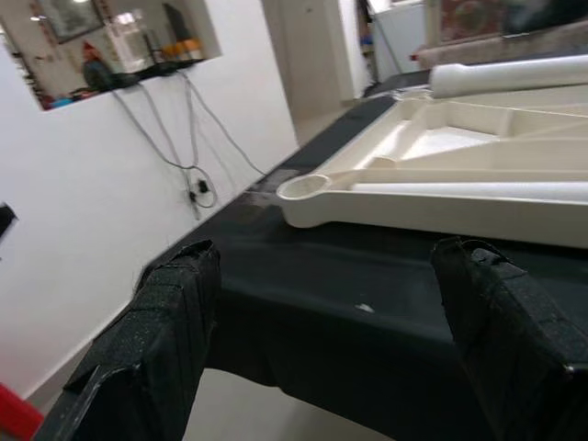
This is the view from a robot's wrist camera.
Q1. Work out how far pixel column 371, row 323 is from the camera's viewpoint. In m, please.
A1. 0.226 m

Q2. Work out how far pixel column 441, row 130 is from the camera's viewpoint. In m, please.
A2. 0.482 m

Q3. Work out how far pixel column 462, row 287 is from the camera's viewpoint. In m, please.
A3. 0.087 m

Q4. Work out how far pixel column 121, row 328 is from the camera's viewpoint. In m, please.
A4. 0.066 m

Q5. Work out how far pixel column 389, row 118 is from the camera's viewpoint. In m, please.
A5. 0.529 m

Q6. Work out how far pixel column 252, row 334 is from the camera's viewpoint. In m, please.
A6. 0.274 m

